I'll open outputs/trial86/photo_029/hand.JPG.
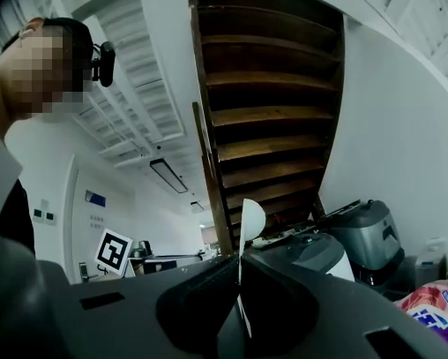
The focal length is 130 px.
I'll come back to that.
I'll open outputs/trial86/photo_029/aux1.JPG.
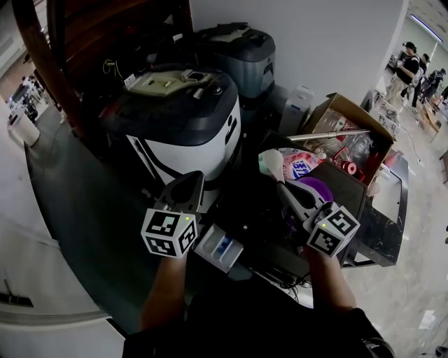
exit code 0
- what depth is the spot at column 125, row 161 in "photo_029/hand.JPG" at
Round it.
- Around 1.6 m.
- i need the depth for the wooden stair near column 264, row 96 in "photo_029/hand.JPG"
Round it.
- Around 0.9 m.
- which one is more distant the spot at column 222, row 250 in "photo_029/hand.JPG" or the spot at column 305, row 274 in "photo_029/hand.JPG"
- The spot at column 222, row 250 in "photo_029/hand.JPG".
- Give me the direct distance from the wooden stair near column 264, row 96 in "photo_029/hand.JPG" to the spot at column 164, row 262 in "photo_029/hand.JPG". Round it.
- Around 1.2 m.
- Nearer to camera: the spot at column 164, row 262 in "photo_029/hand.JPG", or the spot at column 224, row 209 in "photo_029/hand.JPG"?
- The spot at column 164, row 262 in "photo_029/hand.JPG".
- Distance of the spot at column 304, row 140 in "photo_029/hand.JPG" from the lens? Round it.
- Around 1.2 m.
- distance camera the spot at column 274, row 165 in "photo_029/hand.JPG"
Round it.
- Around 1.3 m.
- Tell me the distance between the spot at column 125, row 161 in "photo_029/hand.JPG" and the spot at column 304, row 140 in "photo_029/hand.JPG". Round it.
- Around 2.2 m.
